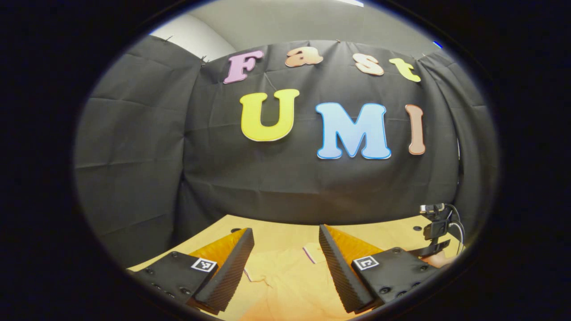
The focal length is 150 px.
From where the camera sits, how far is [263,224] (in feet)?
2.154

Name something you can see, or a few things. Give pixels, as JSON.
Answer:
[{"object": "shirt", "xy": [285, 281]}]

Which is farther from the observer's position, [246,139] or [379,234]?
[246,139]

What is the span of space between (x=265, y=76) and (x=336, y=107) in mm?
545

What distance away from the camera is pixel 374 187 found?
58.9 centimetres

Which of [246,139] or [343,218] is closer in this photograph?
[343,218]

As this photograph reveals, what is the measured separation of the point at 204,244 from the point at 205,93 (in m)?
1.144

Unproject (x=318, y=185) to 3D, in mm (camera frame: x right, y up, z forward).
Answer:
(158, -117, 663)

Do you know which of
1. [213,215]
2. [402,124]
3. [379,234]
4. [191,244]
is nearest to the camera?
[191,244]

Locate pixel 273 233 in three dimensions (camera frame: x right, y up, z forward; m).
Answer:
(-0.055, -0.355, 0.574)

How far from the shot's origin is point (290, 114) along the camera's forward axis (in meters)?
0.723

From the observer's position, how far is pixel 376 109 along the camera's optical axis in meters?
0.580

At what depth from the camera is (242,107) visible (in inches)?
31.23

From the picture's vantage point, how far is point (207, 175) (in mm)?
819

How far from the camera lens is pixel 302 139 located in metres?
0.698

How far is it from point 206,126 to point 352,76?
1018mm

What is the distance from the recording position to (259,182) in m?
0.735

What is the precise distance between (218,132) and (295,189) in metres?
0.622
